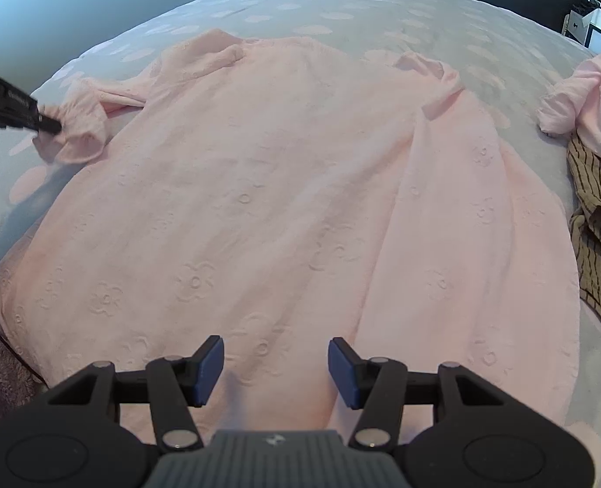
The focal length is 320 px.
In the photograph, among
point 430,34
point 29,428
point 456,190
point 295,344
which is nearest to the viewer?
point 29,428

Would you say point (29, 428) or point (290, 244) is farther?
point (290, 244)

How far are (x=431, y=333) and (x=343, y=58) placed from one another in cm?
40.2

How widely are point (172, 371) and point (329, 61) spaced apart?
0.444 m

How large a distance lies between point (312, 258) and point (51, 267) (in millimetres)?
221

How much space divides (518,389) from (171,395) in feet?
0.656

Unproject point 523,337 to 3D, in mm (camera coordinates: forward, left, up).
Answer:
(179, -153, -60)

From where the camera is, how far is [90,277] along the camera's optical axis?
8.46 inches

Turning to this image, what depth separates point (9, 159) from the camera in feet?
1.174

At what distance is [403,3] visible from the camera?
2.371 ft

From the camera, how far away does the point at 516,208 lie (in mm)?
242

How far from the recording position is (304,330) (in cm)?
18.9

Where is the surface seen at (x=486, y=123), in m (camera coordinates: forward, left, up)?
(0.279, -0.190, 0.125)

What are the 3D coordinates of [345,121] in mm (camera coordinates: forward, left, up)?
(310, -46, 123)

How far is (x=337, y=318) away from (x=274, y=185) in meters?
0.116

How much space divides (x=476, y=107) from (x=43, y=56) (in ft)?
5.942

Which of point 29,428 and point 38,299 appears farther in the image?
point 38,299

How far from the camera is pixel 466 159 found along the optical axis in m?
0.258

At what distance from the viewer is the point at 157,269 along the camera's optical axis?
21.5cm

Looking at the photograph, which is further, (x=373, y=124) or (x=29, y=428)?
(x=373, y=124)

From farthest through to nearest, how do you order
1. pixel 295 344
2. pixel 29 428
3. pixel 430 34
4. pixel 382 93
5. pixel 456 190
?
pixel 430 34 > pixel 382 93 > pixel 456 190 > pixel 295 344 > pixel 29 428

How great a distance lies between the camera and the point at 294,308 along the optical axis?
0.645 feet

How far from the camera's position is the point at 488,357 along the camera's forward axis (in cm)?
17.0
